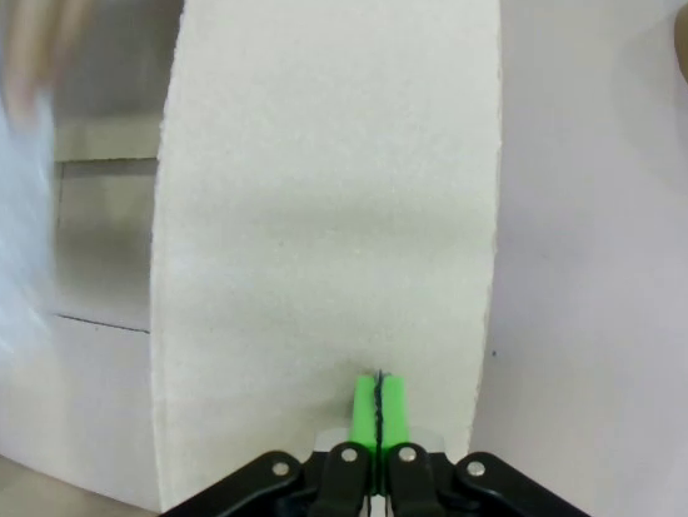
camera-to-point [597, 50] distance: 8.6 inches.
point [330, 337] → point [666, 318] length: 8.4 inches.
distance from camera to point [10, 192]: 9.6 inches.
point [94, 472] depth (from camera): 9.6 inches.
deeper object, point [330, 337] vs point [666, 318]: Point [666, 318].
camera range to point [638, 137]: 8.6 inches.
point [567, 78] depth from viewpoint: 8.6 inches.
